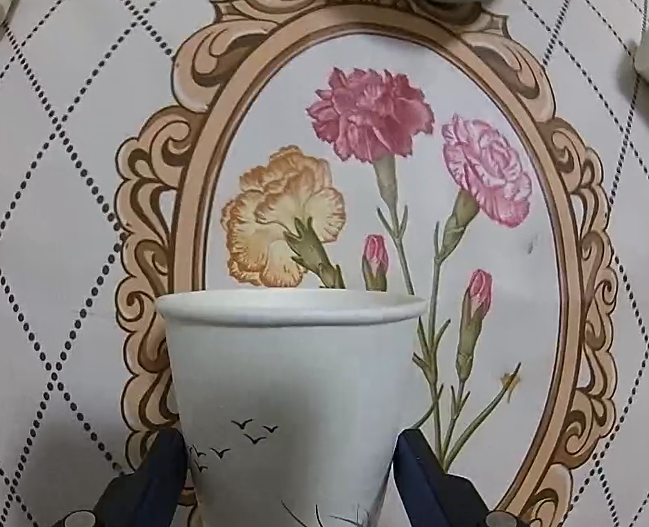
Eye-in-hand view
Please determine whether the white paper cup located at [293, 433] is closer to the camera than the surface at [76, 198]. Yep.
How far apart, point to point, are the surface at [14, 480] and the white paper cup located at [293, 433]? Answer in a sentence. The distance is about 0.148 m.
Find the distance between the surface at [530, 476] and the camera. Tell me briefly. 0.153 m.
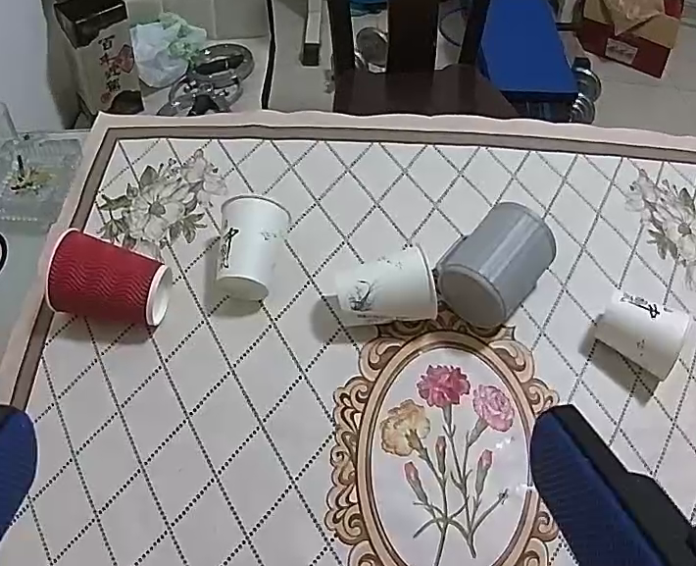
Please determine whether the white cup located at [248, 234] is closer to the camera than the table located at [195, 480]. Nope.
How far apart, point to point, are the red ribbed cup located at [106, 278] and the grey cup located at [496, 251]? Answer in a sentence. The distance is about 0.369 m.
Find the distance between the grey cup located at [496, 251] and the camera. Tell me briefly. 0.555 m.
